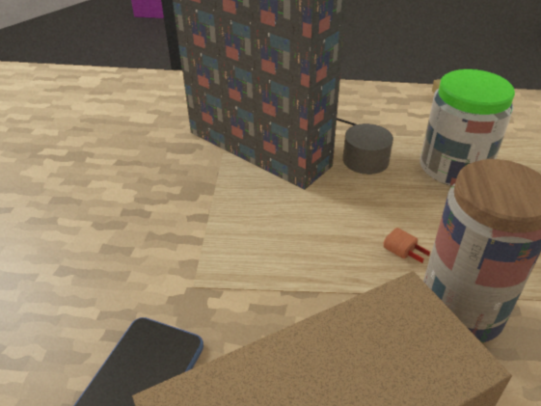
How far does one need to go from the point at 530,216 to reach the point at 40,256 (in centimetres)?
45.6

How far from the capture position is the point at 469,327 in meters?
0.416

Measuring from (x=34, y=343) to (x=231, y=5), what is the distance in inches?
14.65

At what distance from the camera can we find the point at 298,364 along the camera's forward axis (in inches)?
13.27

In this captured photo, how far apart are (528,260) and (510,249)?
0.082 ft

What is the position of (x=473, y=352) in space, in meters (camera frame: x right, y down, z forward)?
(0.139, 0.101, 0.341)

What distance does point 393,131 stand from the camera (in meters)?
0.687

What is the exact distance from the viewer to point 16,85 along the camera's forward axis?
0.796 meters

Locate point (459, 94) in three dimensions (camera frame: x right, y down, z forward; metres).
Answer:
(0.203, -0.117, 0.530)

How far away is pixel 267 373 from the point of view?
33.2 cm

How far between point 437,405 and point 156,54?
2323 mm

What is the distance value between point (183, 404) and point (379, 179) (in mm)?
377

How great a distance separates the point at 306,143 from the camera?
0.548 meters

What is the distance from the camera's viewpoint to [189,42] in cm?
58.6

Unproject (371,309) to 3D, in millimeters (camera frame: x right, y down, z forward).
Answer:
(75, 78, 369)

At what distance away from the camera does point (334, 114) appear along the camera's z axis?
22.43 inches

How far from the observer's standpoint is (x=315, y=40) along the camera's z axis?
476mm
